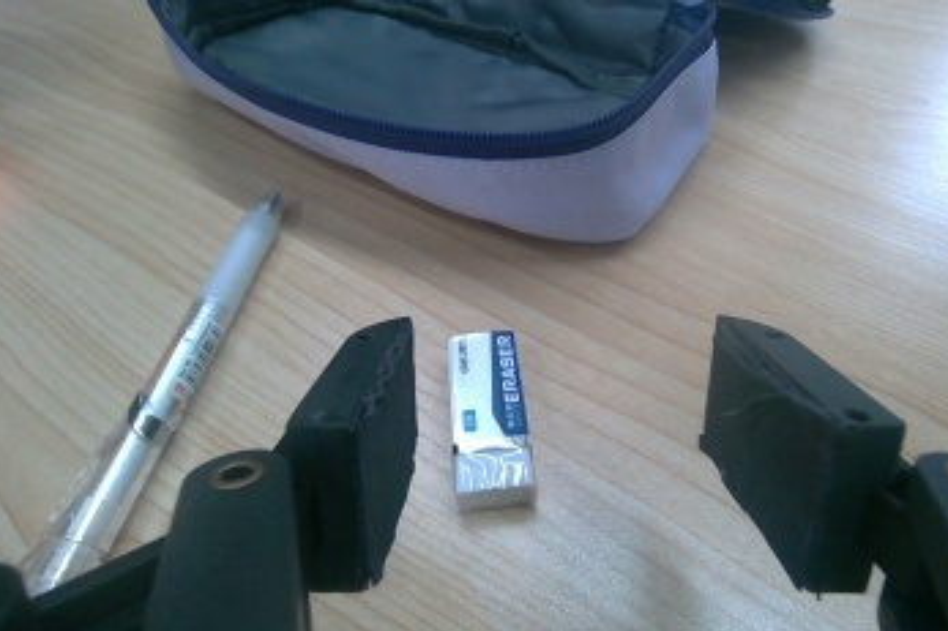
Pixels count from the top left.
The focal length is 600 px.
**Question:** Set the gripper width for the small white eraser: how wide is it?
**Answer:** 1.7 centimeters

**Question:** Along whichever side is longest, how long is the small white eraser?
**Answer:** 4.3 centimeters

**Question:** what is distance of the small white eraser to the camera
**Answer:** 13.6 centimeters

